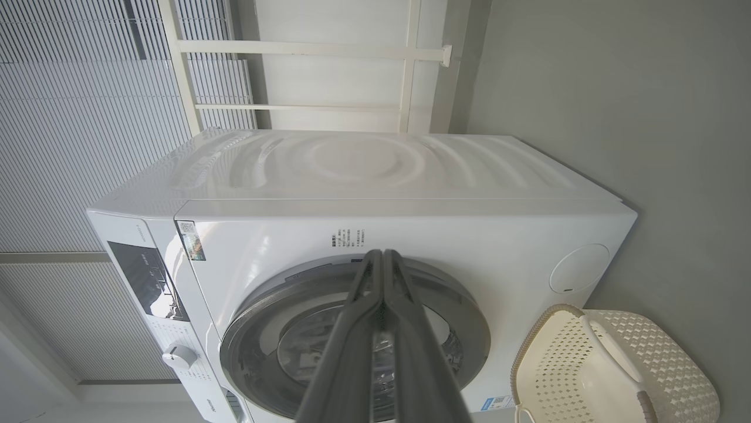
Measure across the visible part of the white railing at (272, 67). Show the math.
Actual size ~ 89.7 cm
Opposite edges: (173, 67), (413, 67)
Size in pixels = 413 - 173 = 240 px
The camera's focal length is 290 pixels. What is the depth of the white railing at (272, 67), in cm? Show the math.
Depth = focal length * actual size / size in pixels = 290 * 89.7 / 240 = 108.4 cm
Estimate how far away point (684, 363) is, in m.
0.361
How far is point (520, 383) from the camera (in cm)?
59.1
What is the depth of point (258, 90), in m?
1.236
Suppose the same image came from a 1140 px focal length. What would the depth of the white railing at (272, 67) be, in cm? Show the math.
Depth = focal length * actual size / size in pixels = 1140 * 89.7 / 240 = 426.1 cm
